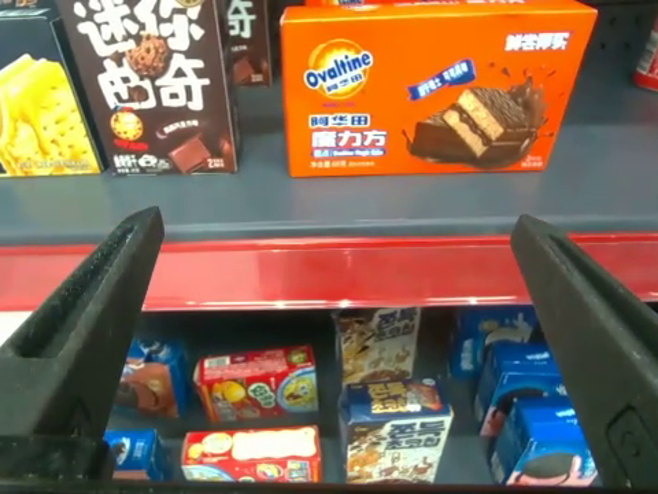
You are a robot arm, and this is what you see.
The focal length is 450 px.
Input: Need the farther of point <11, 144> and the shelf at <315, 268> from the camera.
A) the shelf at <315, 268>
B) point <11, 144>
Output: B
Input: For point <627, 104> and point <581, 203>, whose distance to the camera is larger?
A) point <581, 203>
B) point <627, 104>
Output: B
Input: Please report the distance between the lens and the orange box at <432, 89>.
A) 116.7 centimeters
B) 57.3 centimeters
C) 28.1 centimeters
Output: C
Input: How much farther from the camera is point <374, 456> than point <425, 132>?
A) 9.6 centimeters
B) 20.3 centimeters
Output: B
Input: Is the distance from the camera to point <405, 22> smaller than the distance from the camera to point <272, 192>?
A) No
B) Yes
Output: B
